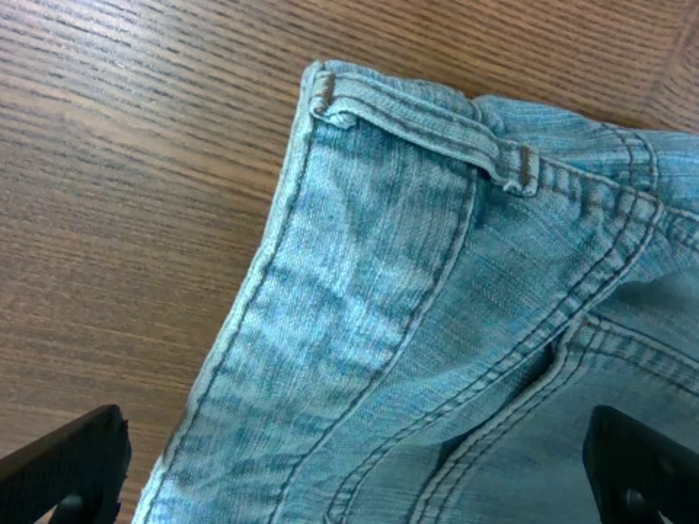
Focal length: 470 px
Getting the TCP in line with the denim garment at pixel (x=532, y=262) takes 0.05 m to the right and 0.02 m up.
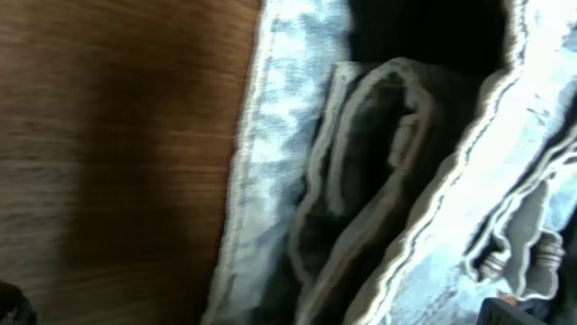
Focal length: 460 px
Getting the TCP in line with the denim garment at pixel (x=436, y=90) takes 0.04 m to the right and 0.04 m up.
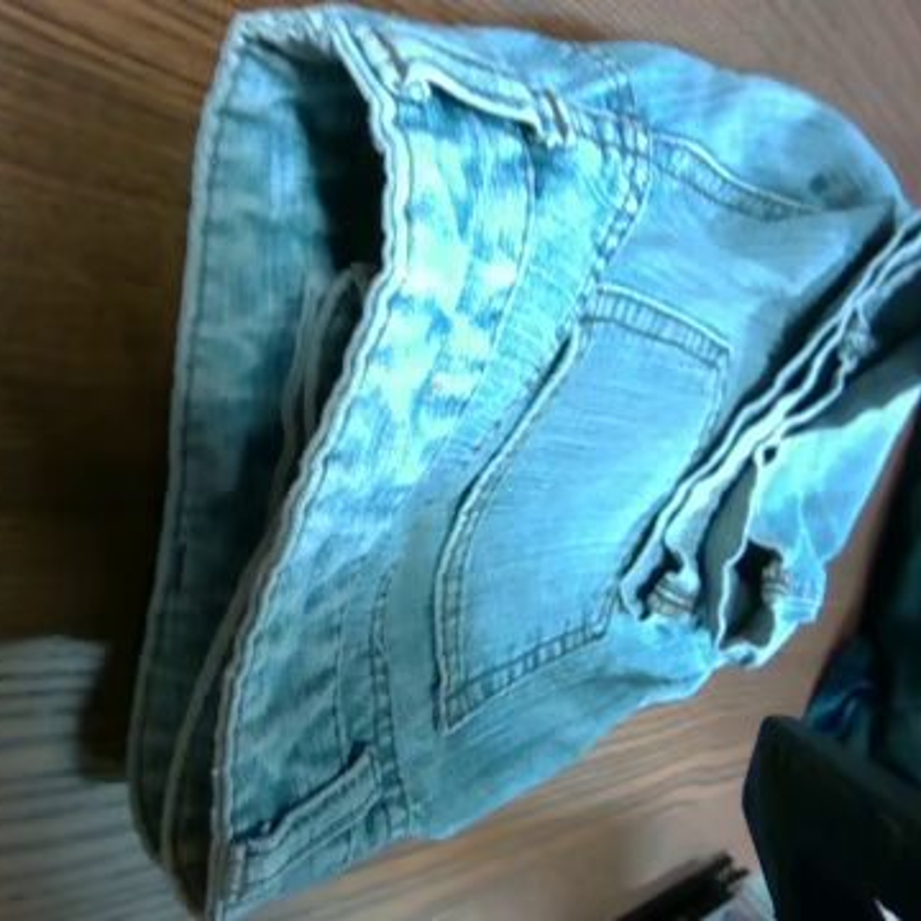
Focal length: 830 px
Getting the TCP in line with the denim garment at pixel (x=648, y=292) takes 0.08 m to the right and 0.01 m up.
